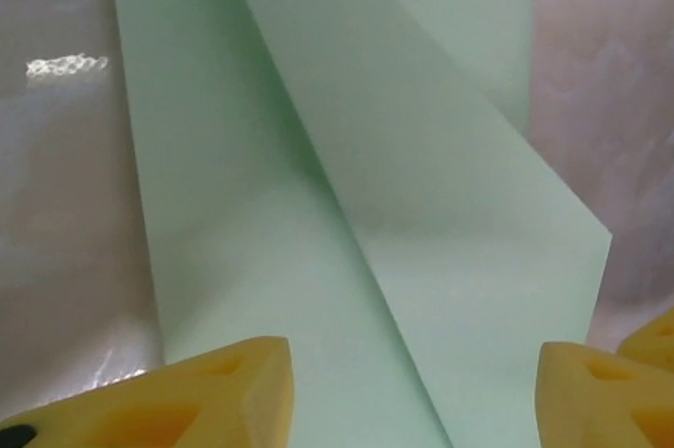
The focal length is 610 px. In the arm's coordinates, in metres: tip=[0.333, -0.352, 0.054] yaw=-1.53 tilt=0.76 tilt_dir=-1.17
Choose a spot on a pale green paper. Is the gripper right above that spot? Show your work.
Pale green paper: pixel (255, 253)
Where the gripper would land: (292, 290)
Offset right in the picture ≈ -0.008 m
Offset up in the picture ≈ 0.009 m
Picture right, in the arm's axes = (cos(yaw), sin(yaw)) = (cos(-1.53), sin(-1.53)) = (0.041, -0.999)
Picture up, in the arm's axes = (-sin(yaw), cos(yaw)) = (0.999, 0.041)
Move = offset right * picture right + offset up * picture up = -0.008 * (0.041, -0.999) + 0.009 * (0.999, 0.041) = (0.009, 0.008) m
Goal = tip + move = (0.333, -0.352) + (0.009, 0.008) = (0.342, -0.344) m
Distance to move = sqrt(0.009^2 + 0.008^2) = 0.012 m
Lined up (within 0.02 m)? 0.012 < 0.02, so yes
